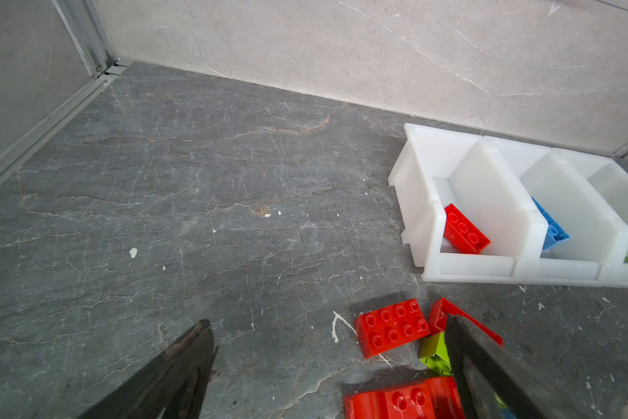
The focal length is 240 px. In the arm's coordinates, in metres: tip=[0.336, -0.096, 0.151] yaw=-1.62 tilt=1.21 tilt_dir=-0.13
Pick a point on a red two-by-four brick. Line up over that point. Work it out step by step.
Red two-by-four brick: pixel (395, 324)
Spot straight below the gripper: (298, 387)
Offset right in the image ≈ 0.084 m
Offset up in the image ≈ 0.042 m
Image right, in the arm's axes = (cos(yaw), sin(yaw)) = (cos(-1.62), sin(-1.62)) = (-0.049, -0.999)
Image up, in the arm's axes = (-sin(yaw), cos(yaw)) = (0.999, -0.049)
Move = offset right × image right + offset up × image up = 0.084 × (-0.049, -0.999) + 0.042 × (0.999, -0.049) = (0.038, -0.086) m
Goal = tip + move = (0.336, -0.096) + (0.038, -0.086) = (0.374, -0.182) m
Length of the move = √(0.038² + (-0.086)²) = 0.094 m
Lined up before the move (within 0.02 m)? 0.094 ≥ 0.02, so no
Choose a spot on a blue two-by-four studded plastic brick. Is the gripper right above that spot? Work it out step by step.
Blue two-by-four studded plastic brick: pixel (556, 236)
Spot straight below the gripper: (298, 387)
Offset right in the image ≈ 0.312 m
Offset up in the image ≈ 0.144 m
Image right, in the arm's axes = (cos(yaw), sin(yaw)) = (cos(-1.62), sin(-1.62)) = (-0.049, -0.999)
Image up, in the arm's axes = (-sin(yaw), cos(yaw)) = (0.999, -0.049)
Move = offset right × image right + offset up × image up = 0.312 × (-0.049, -0.999) + 0.144 × (0.999, -0.049) = (0.129, -0.319) m
Goal = tip + move = (0.336, -0.096) + (0.129, -0.319) = (0.465, -0.415) m
Length of the move = √(0.129² + (-0.319)²) = 0.344 m
Lined up (within 0.02 m)? 0.344 ≥ 0.02, so no
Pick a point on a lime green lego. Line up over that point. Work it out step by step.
Lime green lego: pixel (433, 356)
Spot straight below the gripper: (298, 387)
Offset right in the image ≈ 0.118 m
Offset up in the image ≈ 0.021 m
Image right, in the arm's axes = (cos(yaw), sin(yaw)) = (cos(-1.62), sin(-1.62)) = (-0.049, -0.999)
Image up, in the arm's axes = (-sin(yaw), cos(yaw)) = (0.999, -0.049)
Move = offset right × image right + offset up × image up = 0.118 × (-0.049, -0.999) + 0.021 × (0.999, -0.049) = (0.015, -0.119) m
Goal = tip + move = (0.336, -0.096) + (0.015, -0.119) = (0.351, -0.215) m
Length of the move = √(0.015² + (-0.119)²) = 0.120 m
Lined up before the move (within 0.02 m)? 0.120 ≥ 0.02, so no
